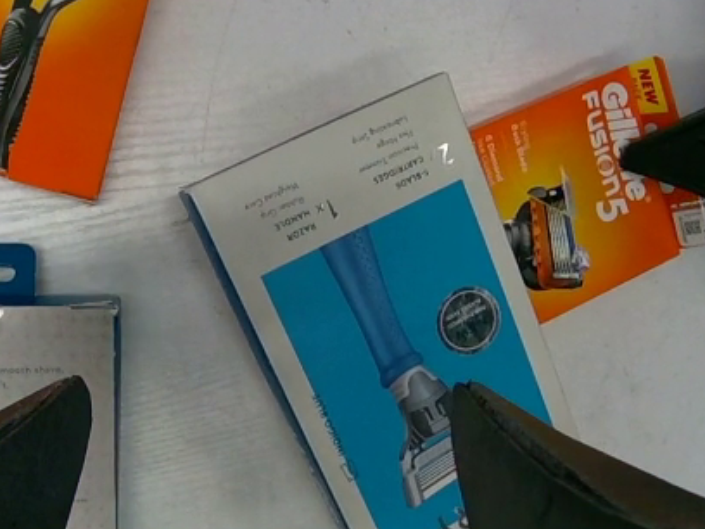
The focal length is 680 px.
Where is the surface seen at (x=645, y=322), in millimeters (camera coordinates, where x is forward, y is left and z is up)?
(389, -162, -33)

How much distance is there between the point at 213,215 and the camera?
24.5cm

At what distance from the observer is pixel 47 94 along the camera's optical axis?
0.840 ft

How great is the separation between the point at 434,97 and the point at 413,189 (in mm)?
36

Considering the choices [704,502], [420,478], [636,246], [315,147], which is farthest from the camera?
[636,246]

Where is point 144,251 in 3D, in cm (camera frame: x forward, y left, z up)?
(29.4, 9.2, 0.6)

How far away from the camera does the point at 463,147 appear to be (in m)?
0.28

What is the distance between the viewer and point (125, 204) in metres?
0.29

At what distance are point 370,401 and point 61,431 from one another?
0.16 m

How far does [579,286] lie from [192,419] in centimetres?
19.9

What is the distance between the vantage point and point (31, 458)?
0.11 meters

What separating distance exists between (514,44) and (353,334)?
17.9cm

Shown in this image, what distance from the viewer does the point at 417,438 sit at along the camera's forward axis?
0.912 ft

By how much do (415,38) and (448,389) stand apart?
6.56 inches

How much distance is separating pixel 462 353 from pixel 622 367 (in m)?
0.15

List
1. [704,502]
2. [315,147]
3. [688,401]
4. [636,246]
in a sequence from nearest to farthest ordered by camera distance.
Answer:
[704,502], [315,147], [636,246], [688,401]

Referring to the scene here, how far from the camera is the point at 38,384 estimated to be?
0.25m

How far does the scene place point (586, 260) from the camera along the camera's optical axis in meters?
0.35

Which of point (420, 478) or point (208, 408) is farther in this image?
point (208, 408)

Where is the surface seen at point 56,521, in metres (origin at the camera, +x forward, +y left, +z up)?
(0.121, 0.056, -0.048)

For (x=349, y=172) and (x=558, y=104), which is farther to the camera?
(x=558, y=104)

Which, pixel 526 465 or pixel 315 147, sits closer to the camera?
pixel 526 465

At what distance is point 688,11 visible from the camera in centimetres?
38.6
